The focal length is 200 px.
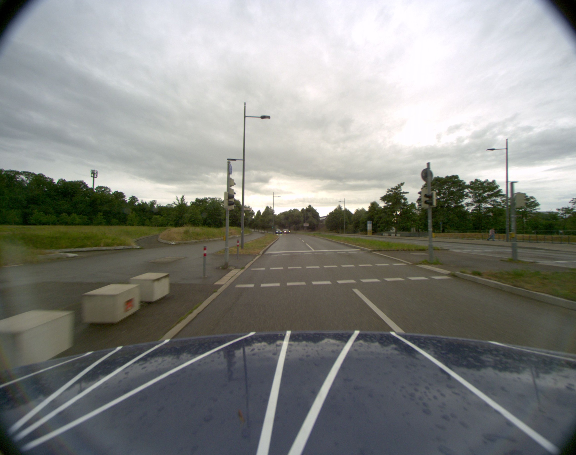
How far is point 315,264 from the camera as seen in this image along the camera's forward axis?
9960mm

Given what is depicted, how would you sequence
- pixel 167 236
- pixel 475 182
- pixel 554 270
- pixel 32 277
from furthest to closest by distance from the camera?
pixel 475 182, pixel 167 236, pixel 554 270, pixel 32 277

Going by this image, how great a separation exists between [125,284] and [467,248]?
70.7 ft

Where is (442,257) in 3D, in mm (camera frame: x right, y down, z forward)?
(8602, 1538, 11348)

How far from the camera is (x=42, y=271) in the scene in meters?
6.95

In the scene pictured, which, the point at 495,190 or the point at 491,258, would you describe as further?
the point at 495,190

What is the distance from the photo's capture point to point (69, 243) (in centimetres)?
1208

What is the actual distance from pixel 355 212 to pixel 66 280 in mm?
71007

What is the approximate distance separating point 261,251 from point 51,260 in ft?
31.5

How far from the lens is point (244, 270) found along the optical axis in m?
8.09

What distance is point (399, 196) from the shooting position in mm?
41554

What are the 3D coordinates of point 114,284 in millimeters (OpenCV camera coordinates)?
(-4890, 1545, 5675)

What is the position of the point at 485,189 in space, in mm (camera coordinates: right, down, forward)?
(40687, -8358, 41990)

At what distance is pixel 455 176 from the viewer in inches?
1802

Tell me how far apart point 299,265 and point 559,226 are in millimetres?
76670

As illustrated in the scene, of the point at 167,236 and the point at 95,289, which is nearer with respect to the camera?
the point at 95,289

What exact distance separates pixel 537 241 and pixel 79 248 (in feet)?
137

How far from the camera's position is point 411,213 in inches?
1601

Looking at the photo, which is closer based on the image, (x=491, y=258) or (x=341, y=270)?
(x=341, y=270)

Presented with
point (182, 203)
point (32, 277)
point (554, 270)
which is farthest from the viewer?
point (182, 203)

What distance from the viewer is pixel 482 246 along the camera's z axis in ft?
56.0

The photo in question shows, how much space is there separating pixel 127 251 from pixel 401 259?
16.2 meters

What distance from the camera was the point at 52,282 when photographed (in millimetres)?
5790
